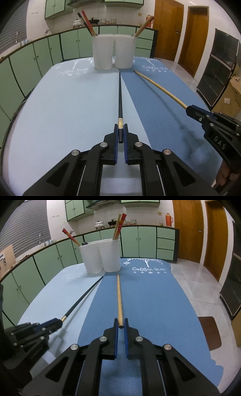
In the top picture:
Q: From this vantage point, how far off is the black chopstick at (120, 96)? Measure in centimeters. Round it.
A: approximately 19 centimeters
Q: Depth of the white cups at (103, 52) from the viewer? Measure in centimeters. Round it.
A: approximately 26 centimeters
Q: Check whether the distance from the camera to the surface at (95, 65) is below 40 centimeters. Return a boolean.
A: true
